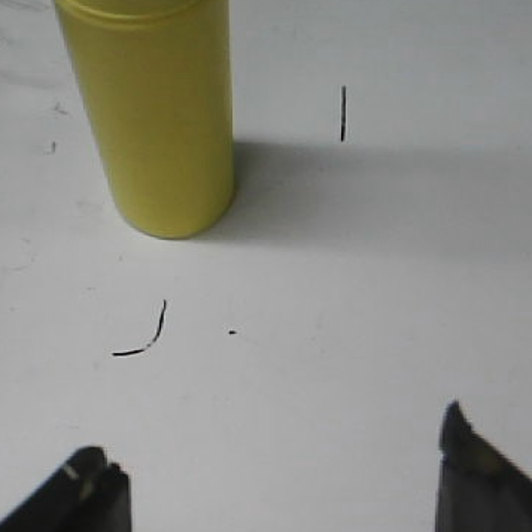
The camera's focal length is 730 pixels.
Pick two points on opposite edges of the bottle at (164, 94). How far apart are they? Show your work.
Actual size ≈ 5.8 cm
Opposite edges: (82, 97), (229, 92)
Size in the image = √((229 − 82)² + (97 − 92)²) = 147 px
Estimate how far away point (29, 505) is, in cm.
9.2
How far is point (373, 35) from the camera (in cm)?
43.1
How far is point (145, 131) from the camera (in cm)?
28.9
